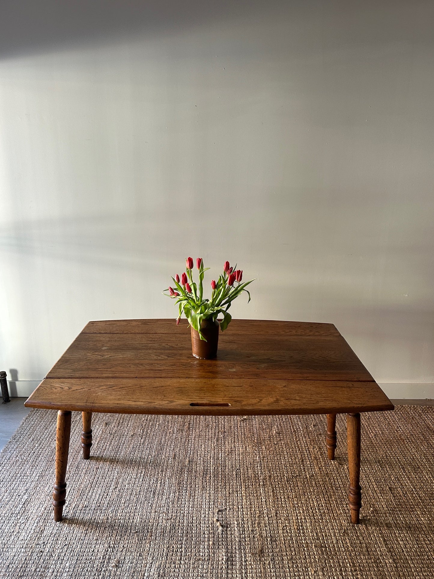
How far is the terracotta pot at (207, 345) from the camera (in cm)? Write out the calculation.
Opposite edges: (204, 319), (204, 359)
Physical size ≈ 16.4 cm
Size in the image = 359 - 319 = 40 px
Focal length ≈ 480 px
Distance = focal length × physical size / size in the image = 480 × 16.4 / 40 = 196.8 cm
